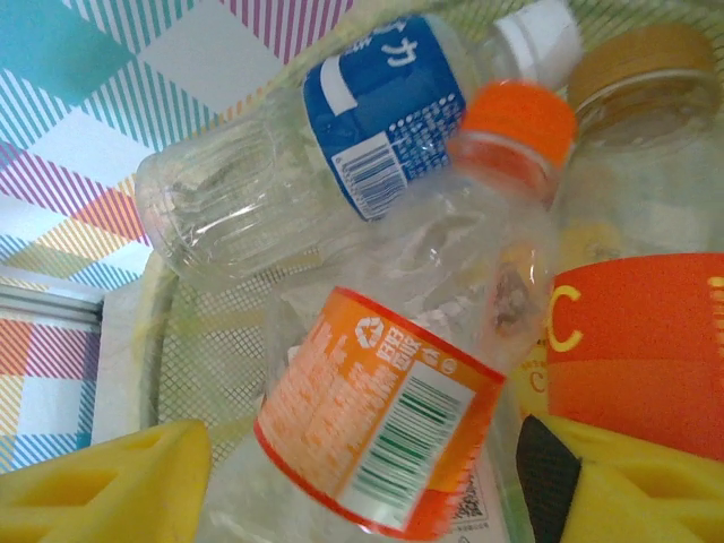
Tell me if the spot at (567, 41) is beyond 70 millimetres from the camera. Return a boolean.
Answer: true
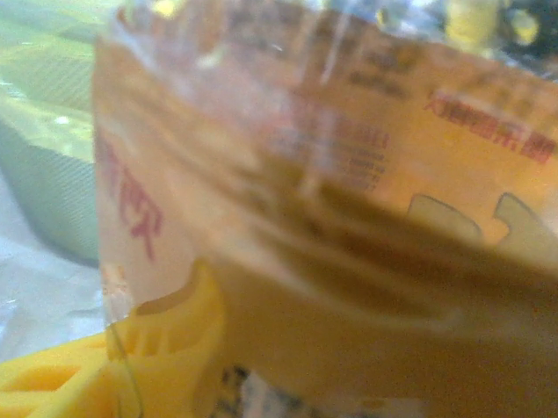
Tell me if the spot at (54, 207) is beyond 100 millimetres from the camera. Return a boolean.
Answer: true
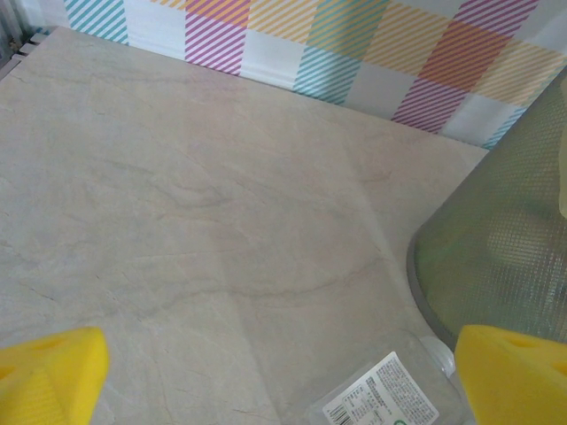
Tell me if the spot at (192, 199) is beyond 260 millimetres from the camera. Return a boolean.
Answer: true
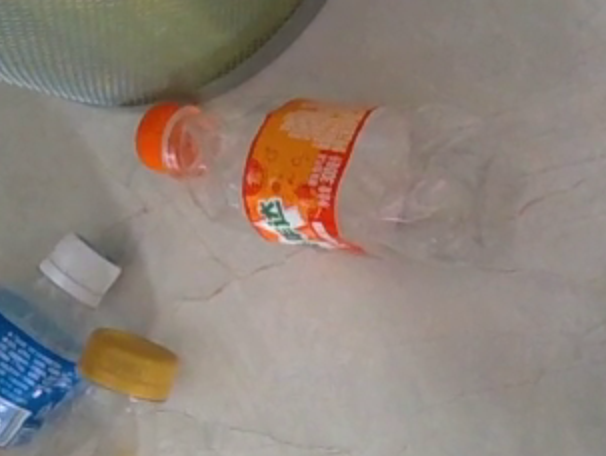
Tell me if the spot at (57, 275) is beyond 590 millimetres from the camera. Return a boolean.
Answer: false
